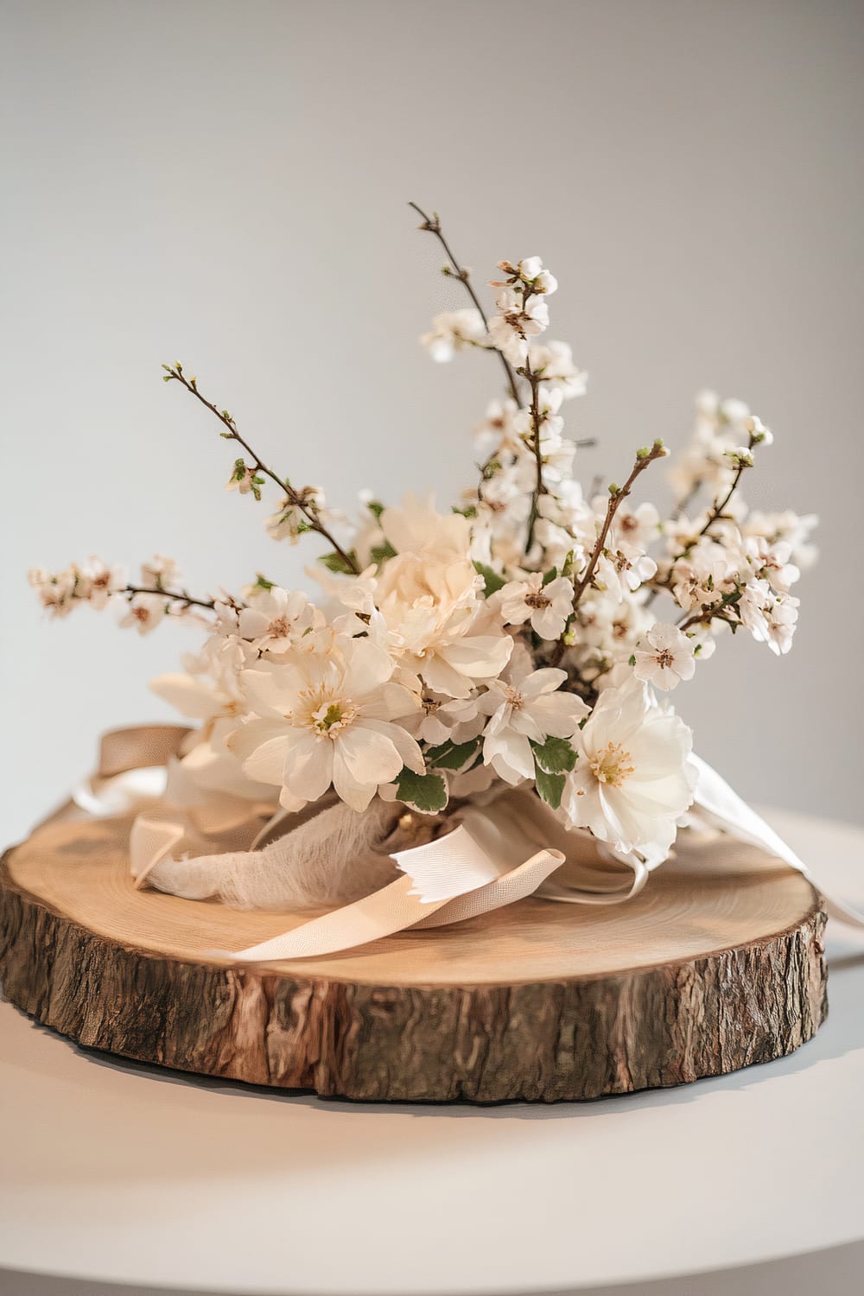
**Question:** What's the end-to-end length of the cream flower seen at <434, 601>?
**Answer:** close to 8.7 cm

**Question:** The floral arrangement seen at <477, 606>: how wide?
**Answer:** 28.9 cm, roughly.

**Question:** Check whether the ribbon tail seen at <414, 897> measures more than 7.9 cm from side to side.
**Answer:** no

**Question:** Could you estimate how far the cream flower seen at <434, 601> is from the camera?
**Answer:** Approximately 80.2 cm.

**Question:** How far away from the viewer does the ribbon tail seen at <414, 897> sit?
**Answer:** It's roughly 77.4 cm from the lens.

